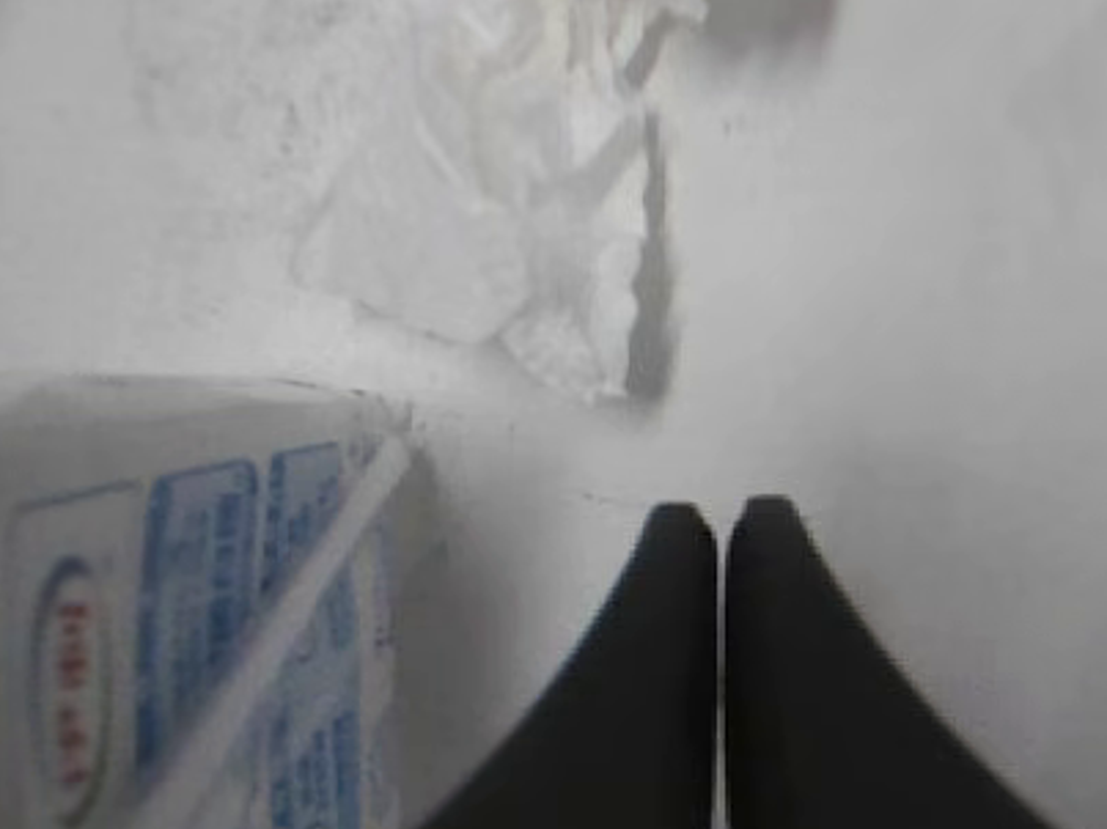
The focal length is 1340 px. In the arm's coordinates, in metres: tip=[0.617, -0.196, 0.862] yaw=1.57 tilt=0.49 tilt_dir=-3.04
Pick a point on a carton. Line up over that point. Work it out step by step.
Carton: at (157, 665)
Spot straight below the gripper: (743, 548)
Error right in the picture ≈ -0.045 m
Error up in the picture ≈ -0.001 m
Picture right, in the arm's axes = (cos(yaw), sin(yaw)) = (cos(1.57), sin(1.57)) = (0.001, 1.000)
Picture up, in the arm's axes = (-sin(yaw), cos(yaw)) = (-1.000, 0.001)
Move = error right × picture right + error up × picture up = -0.045 × (0.001, 1.000) + (-0.001) × (-1.000, 0.001) = (0.001, -0.045) m
Target = tip + move = (0.617, -0.196) + (0.001, -0.045) = (0.618, -0.241) m
Distance to move = √(0.001² + (-0.045)²) = 0.045 m
Lined up before moving (within 0.02 m)? 0.045 ≥ 0.02, so no
